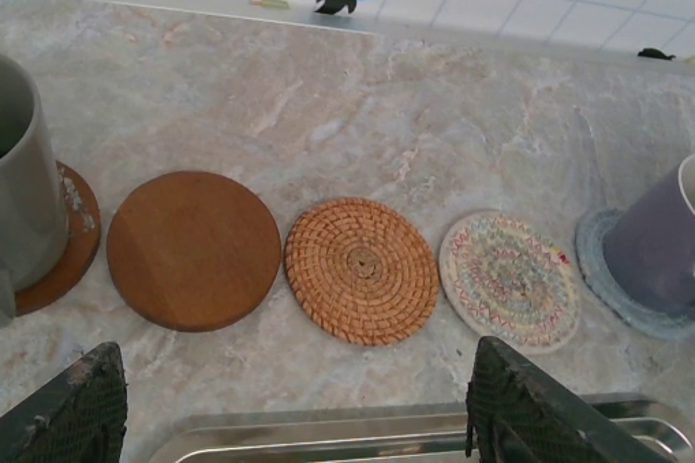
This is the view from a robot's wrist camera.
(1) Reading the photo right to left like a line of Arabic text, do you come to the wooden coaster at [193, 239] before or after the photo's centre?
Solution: after
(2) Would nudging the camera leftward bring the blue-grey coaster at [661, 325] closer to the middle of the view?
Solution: no
